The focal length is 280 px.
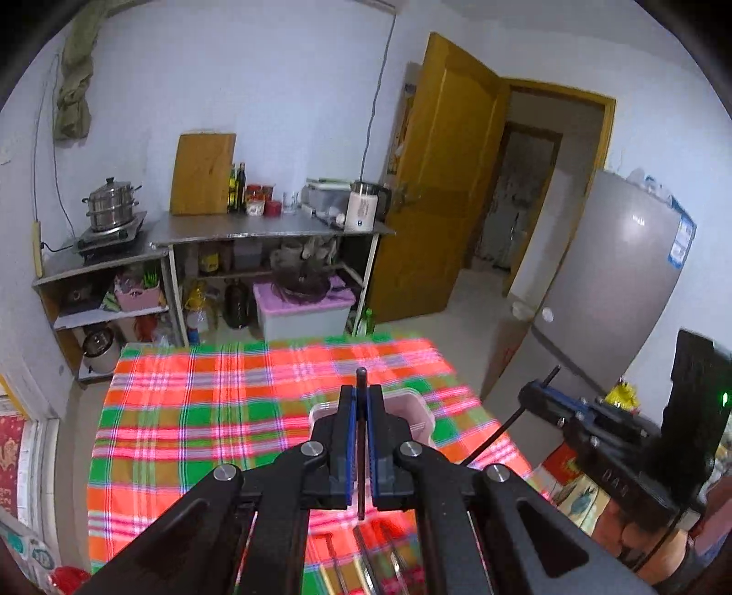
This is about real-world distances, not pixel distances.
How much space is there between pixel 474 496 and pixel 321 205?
154.3cm

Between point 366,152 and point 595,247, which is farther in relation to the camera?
point 366,152

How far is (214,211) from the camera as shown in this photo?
125.0cm

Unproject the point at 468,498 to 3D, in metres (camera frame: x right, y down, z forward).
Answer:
(0.029, 0.049, 0.063)

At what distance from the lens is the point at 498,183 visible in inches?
117.12

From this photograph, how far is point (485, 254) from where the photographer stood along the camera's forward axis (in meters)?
3.576

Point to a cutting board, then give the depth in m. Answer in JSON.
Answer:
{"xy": [204, 174], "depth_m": 1.133}

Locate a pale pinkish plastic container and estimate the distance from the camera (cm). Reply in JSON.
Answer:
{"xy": [414, 408], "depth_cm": 36.4}

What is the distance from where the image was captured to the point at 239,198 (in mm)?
1310

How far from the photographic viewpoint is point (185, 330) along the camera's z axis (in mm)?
1181

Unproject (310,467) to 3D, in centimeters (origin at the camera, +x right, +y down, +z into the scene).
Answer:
(-1.5, 4.4, 7.4)

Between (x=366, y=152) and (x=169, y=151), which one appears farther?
(x=366, y=152)

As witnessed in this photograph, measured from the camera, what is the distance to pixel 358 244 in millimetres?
1663

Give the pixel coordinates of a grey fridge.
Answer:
[613,284]

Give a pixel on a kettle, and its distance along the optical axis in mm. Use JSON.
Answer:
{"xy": [364, 206], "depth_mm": 1285}

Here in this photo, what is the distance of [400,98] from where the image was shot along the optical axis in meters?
1.393

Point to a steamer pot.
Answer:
[110,204]

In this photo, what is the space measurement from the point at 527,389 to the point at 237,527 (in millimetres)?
188

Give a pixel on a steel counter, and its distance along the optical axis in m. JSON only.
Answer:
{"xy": [256, 227], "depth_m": 1.161}

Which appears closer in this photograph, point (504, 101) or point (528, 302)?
point (504, 101)

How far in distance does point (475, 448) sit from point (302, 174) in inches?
62.14

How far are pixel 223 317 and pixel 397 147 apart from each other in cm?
151.2

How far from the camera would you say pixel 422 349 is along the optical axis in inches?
26.97
